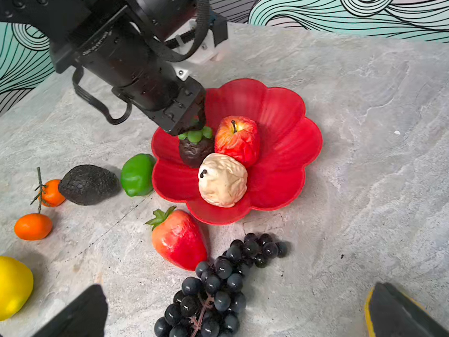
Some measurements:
<question>If x runs from the photo's left edge rightward, is the lime's x minus the cream lumpy fruit at pixel <223, 179>'s x negative?</question>
<answer>yes</answer>
<question>Spin the picture half a turn in its own plane. Which side of the avocado is the red apple on then, right or left?</question>
<answer>left</answer>
<question>Loading items starting from the right side of the image, is the strawberry at pixel <178, 239> loaded before or after the avocado?</question>
<answer>before</answer>
<question>To slide the red apple toward the lime, which way should I push it, right or left, from the camera's view?</question>
<answer>left</answer>
